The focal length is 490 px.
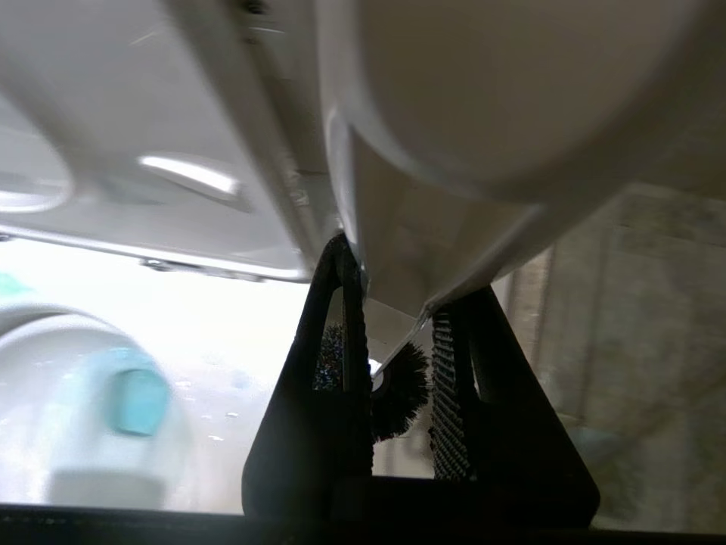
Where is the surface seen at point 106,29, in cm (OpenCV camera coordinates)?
(-8.0, -7.6, 14.9)

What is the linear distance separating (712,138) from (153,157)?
69.7 cm

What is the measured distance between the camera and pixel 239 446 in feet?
1.268

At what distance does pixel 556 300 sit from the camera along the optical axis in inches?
30.36

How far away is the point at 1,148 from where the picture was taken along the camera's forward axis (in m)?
0.262

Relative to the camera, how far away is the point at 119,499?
1.734 feet

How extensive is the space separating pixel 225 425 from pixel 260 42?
30.7cm

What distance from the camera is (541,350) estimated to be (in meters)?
0.755

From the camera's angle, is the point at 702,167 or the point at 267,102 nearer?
the point at 267,102

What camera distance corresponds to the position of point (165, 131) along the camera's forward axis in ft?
0.660

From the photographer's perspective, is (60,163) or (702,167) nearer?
(60,163)

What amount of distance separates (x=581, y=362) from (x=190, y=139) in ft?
2.418

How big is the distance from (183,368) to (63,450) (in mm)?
266

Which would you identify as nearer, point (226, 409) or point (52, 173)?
point (52, 173)

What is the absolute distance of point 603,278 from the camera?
0.802 meters

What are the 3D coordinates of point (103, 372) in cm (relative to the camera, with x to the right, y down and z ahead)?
(-30.3, 11.7, 55.9)

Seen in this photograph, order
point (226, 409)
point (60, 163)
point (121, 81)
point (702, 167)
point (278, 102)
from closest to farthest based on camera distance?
1. point (121, 81)
2. point (278, 102)
3. point (60, 163)
4. point (226, 409)
5. point (702, 167)

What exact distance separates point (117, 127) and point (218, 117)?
0.050 metres

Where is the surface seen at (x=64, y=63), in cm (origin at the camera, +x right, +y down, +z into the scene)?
(-10.5, -7.3, 16.8)

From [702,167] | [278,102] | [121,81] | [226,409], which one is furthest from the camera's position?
[702,167]

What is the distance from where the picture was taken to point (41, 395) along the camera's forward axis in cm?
51.6

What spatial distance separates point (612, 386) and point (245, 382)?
62.4cm

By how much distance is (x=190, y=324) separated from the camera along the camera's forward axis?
396 mm
